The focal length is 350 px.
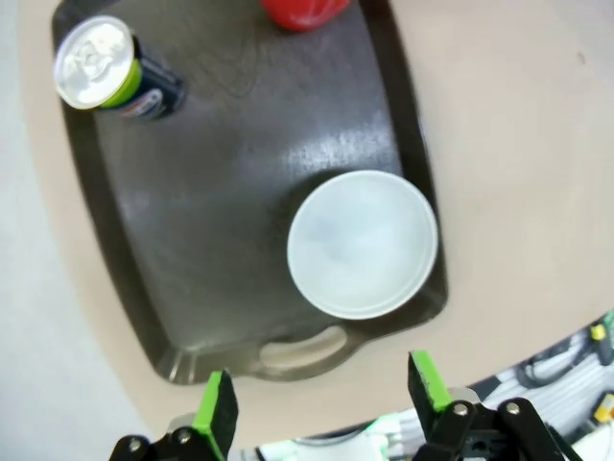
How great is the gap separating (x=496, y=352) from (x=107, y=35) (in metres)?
0.465

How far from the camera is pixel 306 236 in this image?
266 mm

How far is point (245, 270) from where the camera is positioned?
300 millimetres

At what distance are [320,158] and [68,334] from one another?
31.8 cm

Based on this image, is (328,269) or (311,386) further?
(311,386)

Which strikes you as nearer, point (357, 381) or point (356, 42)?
point (356, 42)

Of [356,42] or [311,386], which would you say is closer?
[356,42]

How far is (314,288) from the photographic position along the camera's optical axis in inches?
10.38

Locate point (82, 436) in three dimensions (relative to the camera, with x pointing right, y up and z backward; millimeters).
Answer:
(-304, -272, -344)

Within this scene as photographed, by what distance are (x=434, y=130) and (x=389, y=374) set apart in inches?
9.84

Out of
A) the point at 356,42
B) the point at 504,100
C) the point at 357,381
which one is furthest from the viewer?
the point at 357,381

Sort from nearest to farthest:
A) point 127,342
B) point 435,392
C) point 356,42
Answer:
point 435,392 → point 356,42 → point 127,342

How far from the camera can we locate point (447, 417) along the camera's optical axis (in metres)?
0.081

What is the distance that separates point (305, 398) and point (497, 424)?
11.61 inches

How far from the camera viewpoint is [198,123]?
265 millimetres

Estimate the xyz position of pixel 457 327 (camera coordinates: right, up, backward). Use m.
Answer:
(0.161, -0.099, -0.340)

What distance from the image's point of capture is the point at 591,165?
31.0 cm

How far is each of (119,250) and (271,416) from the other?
23.4 centimetres

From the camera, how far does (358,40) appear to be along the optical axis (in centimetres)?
26.0

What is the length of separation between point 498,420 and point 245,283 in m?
0.250

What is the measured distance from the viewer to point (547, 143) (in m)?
0.299

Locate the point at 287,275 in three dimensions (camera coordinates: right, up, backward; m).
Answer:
(-0.017, -0.035, -0.306)

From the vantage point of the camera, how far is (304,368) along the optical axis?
11.80 inches
